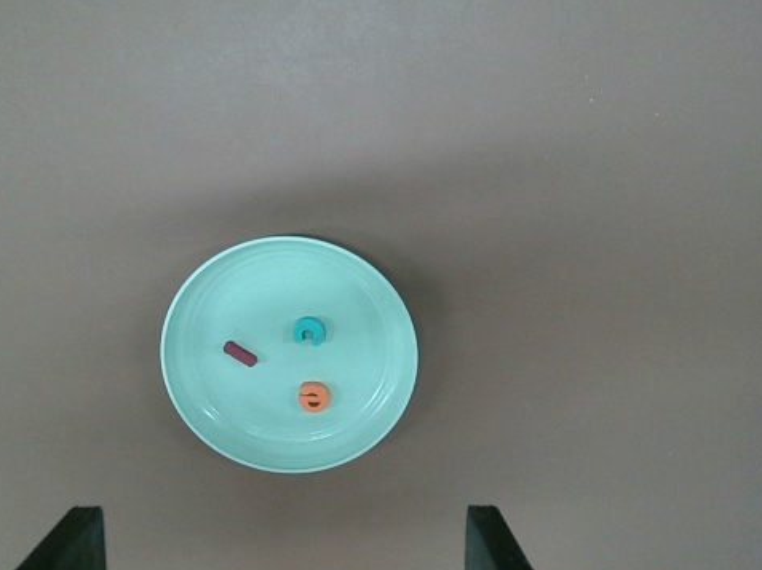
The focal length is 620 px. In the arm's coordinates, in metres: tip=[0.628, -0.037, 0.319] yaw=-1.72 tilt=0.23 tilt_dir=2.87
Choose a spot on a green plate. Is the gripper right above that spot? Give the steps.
Green plate: pixel (216, 297)
Going straight down, the gripper lands at: (322, 241)
Gap right in the image: about -0.084 m
Gap up in the image: about -0.047 m
Image right, in the arm's axes = (cos(yaw), sin(yaw)) = (cos(-1.72), sin(-1.72)) = (-0.149, -0.989)
Image up, in the arm's axes = (-sin(yaw), cos(yaw)) = (0.989, -0.149)
Move = gap right * image right + gap up * image up = -0.084 * (-0.149, -0.989) + (-0.047) * (0.989, -0.149) = (-0.034, 0.090) m
New position = tip + move = (0.628, -0.037) + (-0.034, 0.090) = (0.594, 0.053) m
Distance to move = sqrt((-0.034)^2 + 0.090^2) = 0.096 m
Lined up (within 0.02 m)? 0.096 >= 0.02, so no
